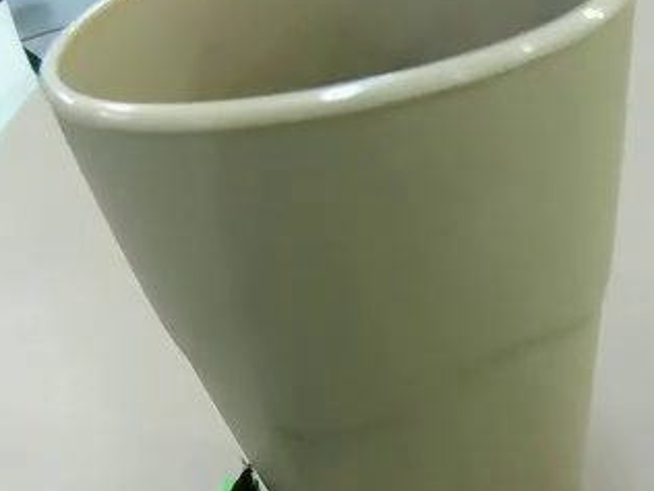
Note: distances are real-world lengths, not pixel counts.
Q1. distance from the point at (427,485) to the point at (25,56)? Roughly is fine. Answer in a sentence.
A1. Between the point at (427,485) and the point at (25,56), the distance is 33 inches.

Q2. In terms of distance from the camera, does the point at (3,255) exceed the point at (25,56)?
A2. No.

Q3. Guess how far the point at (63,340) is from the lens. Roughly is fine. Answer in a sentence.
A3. In this image, the depth of the point at (63,340) is roughly 12 inches.

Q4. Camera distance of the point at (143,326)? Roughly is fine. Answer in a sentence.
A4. The point at (143,326) appears at a camera distance of 12 inches.

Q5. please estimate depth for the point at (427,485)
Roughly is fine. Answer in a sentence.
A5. By my estimate, the point at (427,485) is 4 inches from the camera.

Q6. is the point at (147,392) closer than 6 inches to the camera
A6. No.

